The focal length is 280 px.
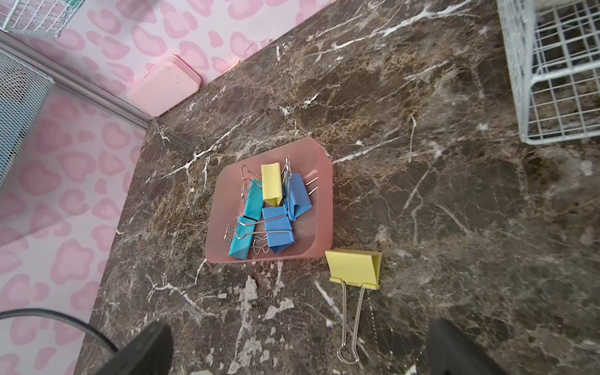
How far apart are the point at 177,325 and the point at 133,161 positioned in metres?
0.522

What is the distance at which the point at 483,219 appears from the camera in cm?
24.0

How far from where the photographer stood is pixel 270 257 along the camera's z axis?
358mm

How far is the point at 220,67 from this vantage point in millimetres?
633

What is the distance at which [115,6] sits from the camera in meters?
0.520

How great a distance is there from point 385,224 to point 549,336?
138mm

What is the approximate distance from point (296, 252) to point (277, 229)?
0.035 metres

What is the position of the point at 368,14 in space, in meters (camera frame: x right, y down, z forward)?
(0.100, -0.236, 0.403)

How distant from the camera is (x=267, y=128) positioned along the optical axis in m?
0.457

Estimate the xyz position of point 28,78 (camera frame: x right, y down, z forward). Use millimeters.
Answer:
(-530, -198, 530)

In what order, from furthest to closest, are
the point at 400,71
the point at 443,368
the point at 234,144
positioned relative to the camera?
the point at 234,144 → the point at 400,71 → the point at 443,368

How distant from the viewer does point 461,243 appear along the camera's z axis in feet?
0.801

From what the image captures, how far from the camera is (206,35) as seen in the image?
1.849 ft

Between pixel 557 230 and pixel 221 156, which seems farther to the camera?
pixel 221 156

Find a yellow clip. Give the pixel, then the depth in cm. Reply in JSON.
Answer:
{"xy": [353, 269], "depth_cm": 27.7}

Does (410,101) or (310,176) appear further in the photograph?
(310,176)

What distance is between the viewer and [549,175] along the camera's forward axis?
223 millimetres

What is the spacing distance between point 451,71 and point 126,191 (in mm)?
789
